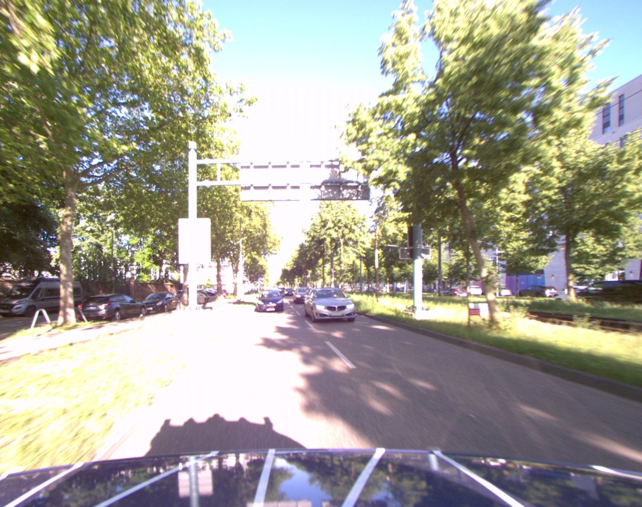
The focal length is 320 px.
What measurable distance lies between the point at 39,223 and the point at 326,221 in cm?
2520

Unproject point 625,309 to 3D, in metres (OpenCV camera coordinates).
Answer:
(13.44, 2.67, 16.66)

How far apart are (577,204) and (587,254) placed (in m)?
15.5

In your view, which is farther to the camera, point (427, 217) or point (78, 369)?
point (427, 217)

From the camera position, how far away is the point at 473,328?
9651 millimetres

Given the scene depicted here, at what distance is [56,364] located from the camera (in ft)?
17.7

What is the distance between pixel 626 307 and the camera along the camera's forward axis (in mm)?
16884

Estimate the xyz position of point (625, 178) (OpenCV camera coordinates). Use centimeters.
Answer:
(1407, -336, 1819)

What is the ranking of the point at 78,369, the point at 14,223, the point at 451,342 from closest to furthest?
the point at 78,369
the point at 451,342
the point at 14,223

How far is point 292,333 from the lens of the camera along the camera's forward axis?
36.5 ft

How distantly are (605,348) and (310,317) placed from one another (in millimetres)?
9702

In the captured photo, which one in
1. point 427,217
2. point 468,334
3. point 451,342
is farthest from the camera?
point 427,217

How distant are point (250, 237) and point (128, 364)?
136 feet

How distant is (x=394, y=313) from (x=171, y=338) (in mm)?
10398

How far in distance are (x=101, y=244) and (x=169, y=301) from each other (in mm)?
37747

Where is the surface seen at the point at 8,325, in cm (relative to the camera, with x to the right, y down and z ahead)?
(-1568, 350, 1356)

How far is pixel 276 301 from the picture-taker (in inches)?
844

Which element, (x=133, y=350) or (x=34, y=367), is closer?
(x=34, y=367)

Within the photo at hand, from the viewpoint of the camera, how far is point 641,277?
4312 cm

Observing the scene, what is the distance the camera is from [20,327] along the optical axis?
12858 millimetres

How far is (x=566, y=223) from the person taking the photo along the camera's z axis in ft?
66.7

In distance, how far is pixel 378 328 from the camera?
12563 mm

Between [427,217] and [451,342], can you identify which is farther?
[427,217]
